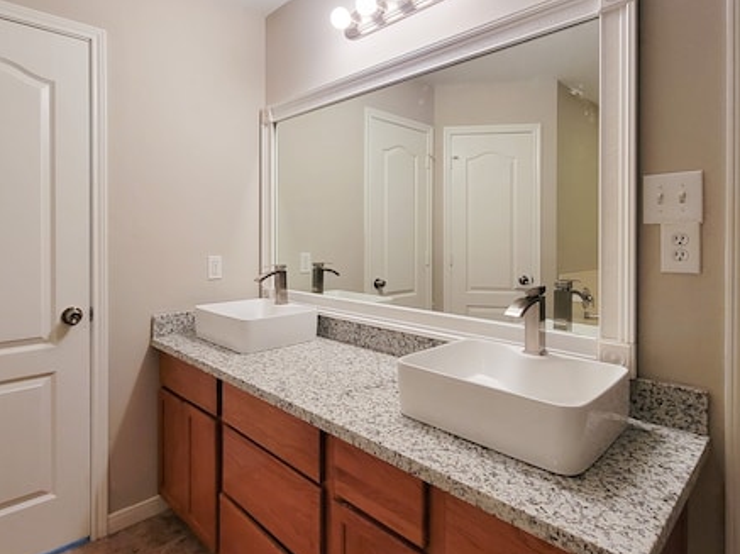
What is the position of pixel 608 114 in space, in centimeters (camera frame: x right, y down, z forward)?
(61, -42, 112)

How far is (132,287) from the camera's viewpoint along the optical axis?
6.43ft

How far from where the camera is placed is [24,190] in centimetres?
165

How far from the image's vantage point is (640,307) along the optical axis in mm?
1117

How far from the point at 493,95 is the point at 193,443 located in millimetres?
1687

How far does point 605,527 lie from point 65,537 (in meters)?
2.03

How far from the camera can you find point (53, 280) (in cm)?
175

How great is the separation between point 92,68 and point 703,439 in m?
2.31

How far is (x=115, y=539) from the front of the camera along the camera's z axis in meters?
1.97

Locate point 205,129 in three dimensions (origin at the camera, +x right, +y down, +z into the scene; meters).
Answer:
(-0.78, -0.71, 2.10)

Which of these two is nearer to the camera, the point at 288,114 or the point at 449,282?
the point at 449,282

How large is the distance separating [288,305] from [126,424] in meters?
0.83

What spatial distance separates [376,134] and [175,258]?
1067 mm

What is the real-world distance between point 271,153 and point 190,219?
53cm

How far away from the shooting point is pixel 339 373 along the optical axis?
1.54 meters

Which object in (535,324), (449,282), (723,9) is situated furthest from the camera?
(449,282)

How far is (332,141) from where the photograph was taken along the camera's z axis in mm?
2083

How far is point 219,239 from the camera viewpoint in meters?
2.20

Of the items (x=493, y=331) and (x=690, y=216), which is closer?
(x=690, y=216)

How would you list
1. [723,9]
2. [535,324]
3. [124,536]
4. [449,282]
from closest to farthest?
[723,9] < [535,324] < [449,282] < [124,536]

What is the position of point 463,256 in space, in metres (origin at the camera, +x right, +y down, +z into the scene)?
(0.33, -0.08, 1.60)

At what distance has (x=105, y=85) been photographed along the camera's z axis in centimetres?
179

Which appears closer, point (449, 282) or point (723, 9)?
point (723, 9)
